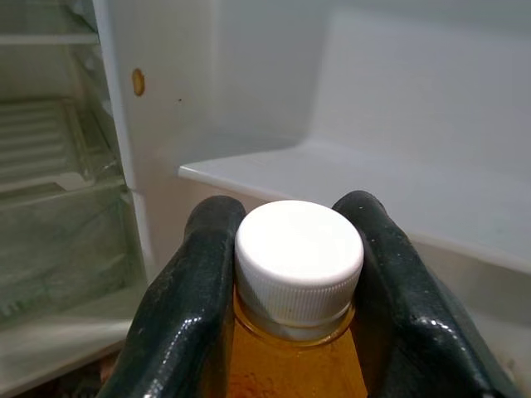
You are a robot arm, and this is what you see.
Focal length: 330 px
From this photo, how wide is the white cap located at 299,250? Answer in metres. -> 0.025 metres
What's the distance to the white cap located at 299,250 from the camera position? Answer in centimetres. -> 6.9 centimetres
